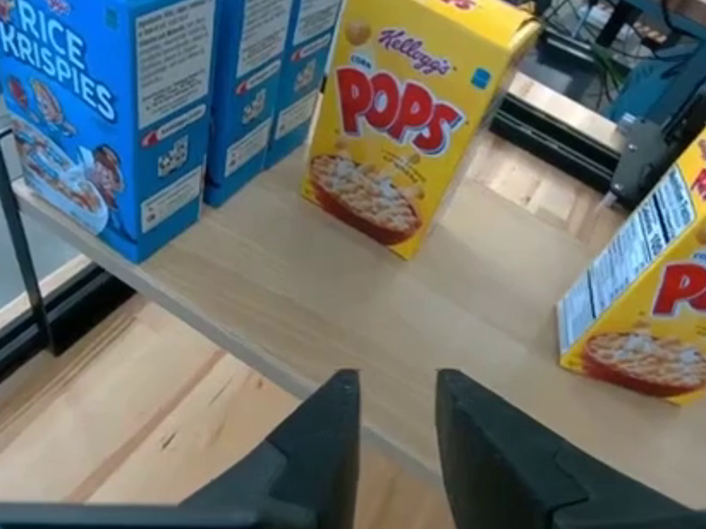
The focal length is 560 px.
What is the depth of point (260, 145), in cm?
28.9
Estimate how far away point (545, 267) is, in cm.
32.8
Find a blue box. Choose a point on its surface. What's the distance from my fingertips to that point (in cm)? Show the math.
Where the fingertips would meet: pixel (405, 397), depth: about 11.0 cm
Blue box: pixel (103, 48), depth: about 18.0 cm
Forward = object depth - fingertip depth = 18.0 - 11.0 = 7.0 cm
Right of the fingertips: about -9.2 cm
Down from the fingertips: about -10.1 cm
Distance = sqrt(forward^2 + right^2 + down^2) = sqrt(7.0^2 + (-9.2)^2 + (-10.1)^2) = 15.4 cm
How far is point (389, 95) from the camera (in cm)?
24.6
